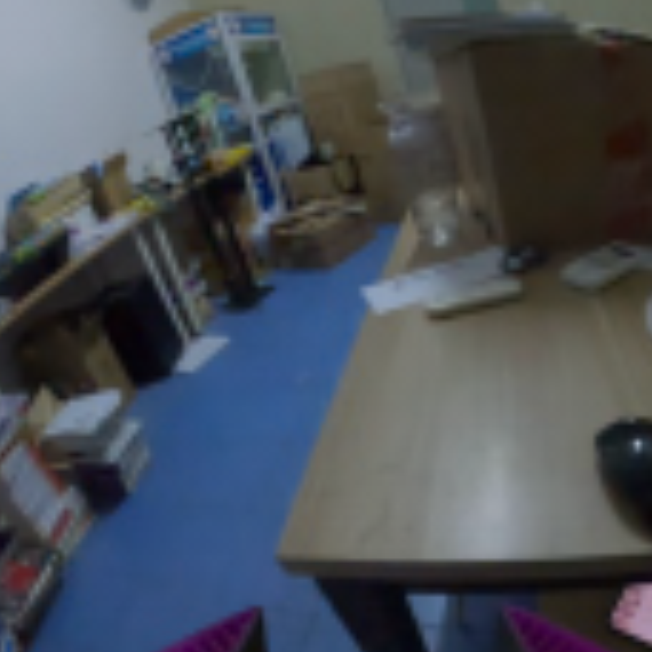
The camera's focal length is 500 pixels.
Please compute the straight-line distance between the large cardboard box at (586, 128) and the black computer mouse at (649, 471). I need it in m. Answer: 0.50
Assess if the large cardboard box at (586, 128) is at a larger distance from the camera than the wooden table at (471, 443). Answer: Yes.
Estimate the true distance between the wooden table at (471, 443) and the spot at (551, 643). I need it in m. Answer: 0.28
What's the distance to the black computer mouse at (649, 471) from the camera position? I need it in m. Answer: 0.26
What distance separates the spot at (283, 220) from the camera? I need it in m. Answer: 3.13
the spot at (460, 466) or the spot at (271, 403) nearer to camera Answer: spot at (460, 466)
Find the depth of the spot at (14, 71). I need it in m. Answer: 2.01
